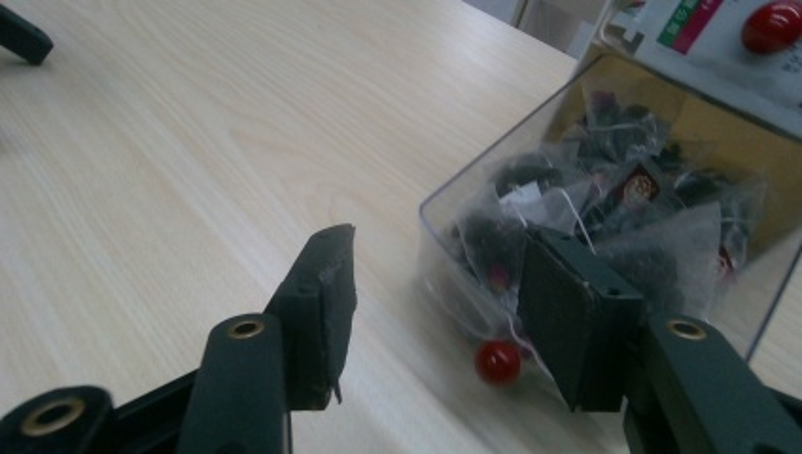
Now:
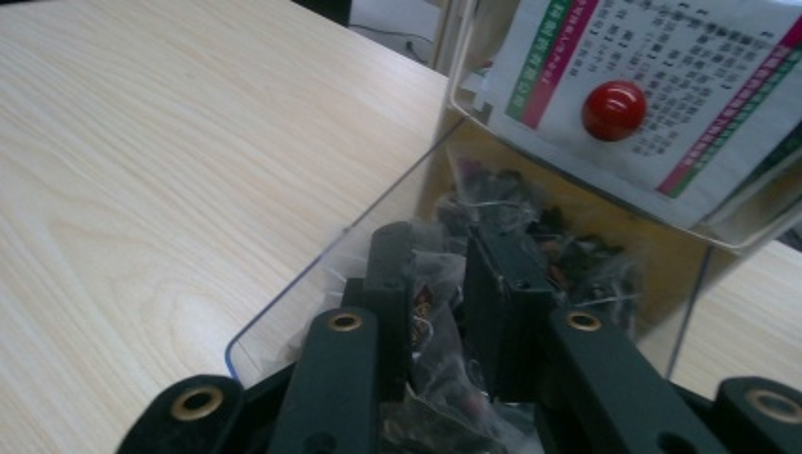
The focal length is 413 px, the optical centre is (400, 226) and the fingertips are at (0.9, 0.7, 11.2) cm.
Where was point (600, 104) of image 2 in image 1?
[764, 22]
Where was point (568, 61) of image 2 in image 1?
out of view
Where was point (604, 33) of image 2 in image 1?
out of view
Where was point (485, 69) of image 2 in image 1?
[632, 7]
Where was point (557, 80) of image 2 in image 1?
[716, 6]
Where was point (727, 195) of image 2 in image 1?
out of view
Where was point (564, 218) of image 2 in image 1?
[683, 155]
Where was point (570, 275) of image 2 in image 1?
[688, 200]
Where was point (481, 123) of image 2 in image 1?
[628, 54]
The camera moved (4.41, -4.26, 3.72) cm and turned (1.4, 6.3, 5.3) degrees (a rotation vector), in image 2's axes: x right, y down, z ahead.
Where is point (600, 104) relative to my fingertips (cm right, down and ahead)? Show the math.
Match in image 1: (764, 22)
Lens distortion: small
Corrected for the turn = (764, 22) rotated by (-1.4, -6.3, -5.3) degrees = (669, 23)
Parallax in y = 23 - 104 = -81 px
Pixels from centre = 23 - 226 = -203 px
Depth = (focal length · move down - pixels from centre · move ahead) / parallax = (413 · (-4.26) - (-203) · 3.72) / (-81) = (-1759.38 - (-755.16)) / (-81) = -1004.22 / (-81) = 12.4 cm
Right of the camera = (x - centre x) · depth / focal length = (600 - 400) · 12.4 / 413 = 6.0 cm
Down from the camera = (y - centre y) · depth / focal length = (104 - 226) · 12.4 / 413 = -3.7 cm
From the fingertips = (right, down, depth) - fingertips = (6.0, -3.7, 12.4) - (0.9, 0.7, 11.2) = (5.1, -4.4, 1.2) cm
Would the fingertips close on that exact spot? no
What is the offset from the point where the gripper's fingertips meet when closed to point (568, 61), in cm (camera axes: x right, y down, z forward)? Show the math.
Match in image 1: out of view, so can't triangulate
Depth ≈ 12.8 cm
Right of the camera = (x - centre x) · depth / focal length = (568 - 400) · 12.8 / 413 = 5.2 cm
Down from the camera = (y - centre y) · depth / focal length = (61 - 226) · 12.8 / 413 = -5.1 cm
From the fingertips = (right, down, depth) - fingertips = (5.2, -5.1, 12.8) - (0.9, 0.7, 11.2) = (4.3, -5.8, 1.6) cm
Would the fingertips close on that exact spot? no
